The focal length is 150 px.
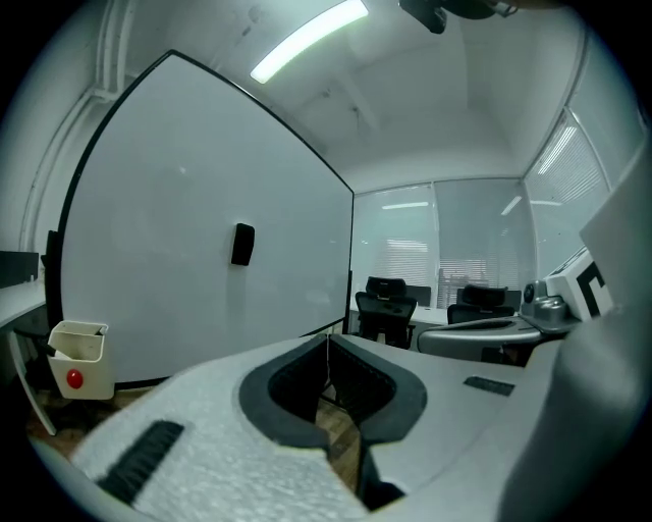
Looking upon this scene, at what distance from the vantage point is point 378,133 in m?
2.071

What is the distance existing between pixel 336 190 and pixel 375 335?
1.268 m

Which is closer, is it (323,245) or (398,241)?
(323,245)

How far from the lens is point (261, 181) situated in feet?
1.427

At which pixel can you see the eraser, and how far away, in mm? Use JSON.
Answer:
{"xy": [242, 245], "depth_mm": 365}

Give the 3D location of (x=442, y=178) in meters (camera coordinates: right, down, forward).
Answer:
(1.449, -1.019, 1.516)

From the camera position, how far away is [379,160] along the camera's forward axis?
2.062 meters

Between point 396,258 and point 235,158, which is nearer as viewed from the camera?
point 235,158

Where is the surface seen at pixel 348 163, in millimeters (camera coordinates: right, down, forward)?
(389, -1676, 2385)

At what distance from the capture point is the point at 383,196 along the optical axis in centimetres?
201.7

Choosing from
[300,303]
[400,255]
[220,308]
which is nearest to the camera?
[220,308]

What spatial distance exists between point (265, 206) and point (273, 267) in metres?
0.200

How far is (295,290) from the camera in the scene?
579mm

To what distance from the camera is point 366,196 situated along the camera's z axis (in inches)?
85.84

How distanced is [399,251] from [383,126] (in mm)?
2128

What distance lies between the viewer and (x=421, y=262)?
1682 mm

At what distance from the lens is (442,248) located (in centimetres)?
153.8

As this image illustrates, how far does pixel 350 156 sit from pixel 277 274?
270.7 centimetres
